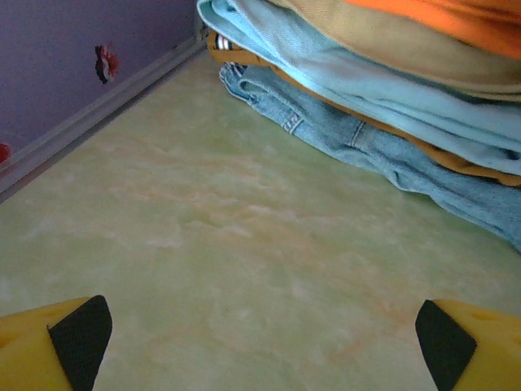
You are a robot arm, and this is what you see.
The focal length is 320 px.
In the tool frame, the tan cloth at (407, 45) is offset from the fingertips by 9.1 centimeters to the right, 5.7 centimeters up and 15.9 centimeters forward.
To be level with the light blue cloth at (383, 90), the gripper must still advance 16.4 centimeters.
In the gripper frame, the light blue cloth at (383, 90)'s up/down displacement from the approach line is 2.8 centimeters up.
